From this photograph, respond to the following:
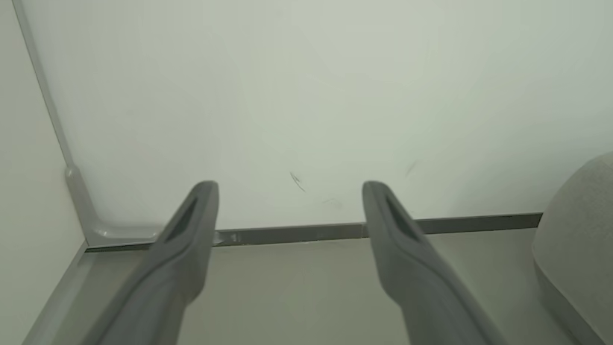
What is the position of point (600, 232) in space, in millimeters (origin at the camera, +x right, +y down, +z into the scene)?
(473, 96, 580)

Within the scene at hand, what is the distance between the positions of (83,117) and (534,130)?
3.432 feet

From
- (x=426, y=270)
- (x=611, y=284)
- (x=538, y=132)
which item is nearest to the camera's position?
(x=426, y=270)

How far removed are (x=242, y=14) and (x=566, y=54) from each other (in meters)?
0.705

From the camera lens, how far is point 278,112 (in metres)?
0.808

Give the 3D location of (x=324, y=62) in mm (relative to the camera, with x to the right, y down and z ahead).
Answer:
(38, -234, 763)

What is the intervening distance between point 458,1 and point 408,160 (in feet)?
1.190

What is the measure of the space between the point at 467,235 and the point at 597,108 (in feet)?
1.434

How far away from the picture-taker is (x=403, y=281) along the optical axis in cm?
8.2

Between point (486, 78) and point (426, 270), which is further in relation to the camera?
point (486, 78)

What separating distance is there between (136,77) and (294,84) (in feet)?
1.100

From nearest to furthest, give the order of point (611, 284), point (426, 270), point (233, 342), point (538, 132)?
1. point (426, 270)
2. point (611, 284)
3. point (233, 342)
4. point (538, 132)

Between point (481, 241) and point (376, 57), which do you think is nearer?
point (376, 57)

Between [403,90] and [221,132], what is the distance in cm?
41.8

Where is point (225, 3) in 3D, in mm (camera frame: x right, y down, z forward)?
(-159, -334, 697)

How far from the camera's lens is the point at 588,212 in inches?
23.91

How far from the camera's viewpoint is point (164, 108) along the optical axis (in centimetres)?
78.4

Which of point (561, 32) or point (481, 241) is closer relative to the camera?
point (561, 32)

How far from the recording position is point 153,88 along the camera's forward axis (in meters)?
0.763

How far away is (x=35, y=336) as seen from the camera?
66.3 centimetres

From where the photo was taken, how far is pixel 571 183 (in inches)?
26.19

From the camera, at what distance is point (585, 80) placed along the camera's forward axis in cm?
81.9

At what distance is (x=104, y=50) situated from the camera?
2.366ft
